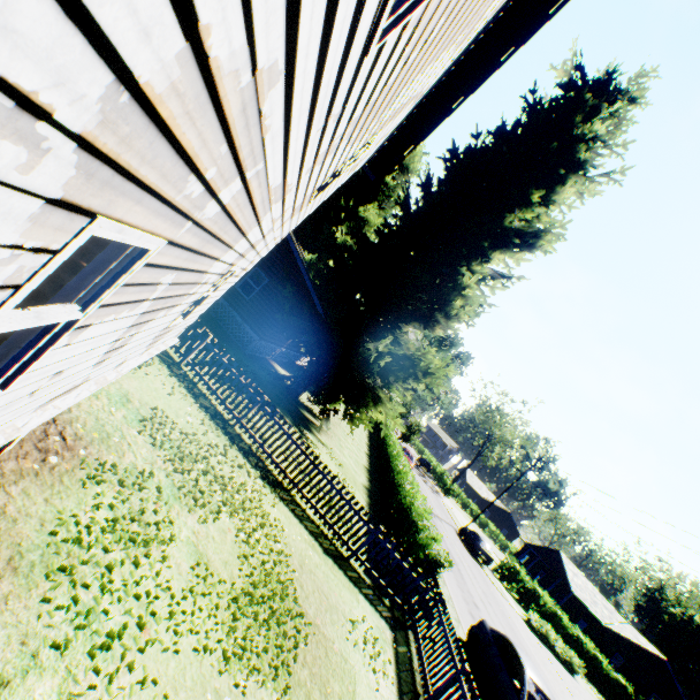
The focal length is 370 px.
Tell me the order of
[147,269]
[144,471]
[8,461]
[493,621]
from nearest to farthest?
[147,269] → [8,461] → [144,471] → [493,621]

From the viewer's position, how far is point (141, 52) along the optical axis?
1061mm

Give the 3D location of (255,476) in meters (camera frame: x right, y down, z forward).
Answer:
(-2.45, 3.25, 9.39)

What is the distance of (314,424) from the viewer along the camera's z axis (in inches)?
796

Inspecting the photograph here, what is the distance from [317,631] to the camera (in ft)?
22.2

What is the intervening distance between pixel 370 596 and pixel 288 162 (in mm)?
10299

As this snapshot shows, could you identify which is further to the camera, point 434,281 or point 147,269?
point 434,281

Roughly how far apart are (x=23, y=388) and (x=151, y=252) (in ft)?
5.22

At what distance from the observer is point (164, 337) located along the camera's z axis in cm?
738

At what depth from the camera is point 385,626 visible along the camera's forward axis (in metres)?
9.08

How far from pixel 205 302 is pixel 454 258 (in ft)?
43.1

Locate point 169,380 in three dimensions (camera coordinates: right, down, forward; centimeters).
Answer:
(-476, 81, 965)

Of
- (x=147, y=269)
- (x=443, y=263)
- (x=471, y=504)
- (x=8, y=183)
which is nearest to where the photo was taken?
(x=8, y=183)

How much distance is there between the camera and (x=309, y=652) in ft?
20.2

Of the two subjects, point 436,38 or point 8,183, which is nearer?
point 8,183

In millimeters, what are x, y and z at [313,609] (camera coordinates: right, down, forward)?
(-721, 5129, 7193)

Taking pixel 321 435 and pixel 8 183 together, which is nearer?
pixel 8 183

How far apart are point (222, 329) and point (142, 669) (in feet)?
53.7

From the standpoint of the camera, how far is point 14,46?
787 mm

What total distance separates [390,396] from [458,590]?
10.3m

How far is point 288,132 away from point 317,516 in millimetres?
10330

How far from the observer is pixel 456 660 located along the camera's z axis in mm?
8043

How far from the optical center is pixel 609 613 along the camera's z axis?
4053 centimetres
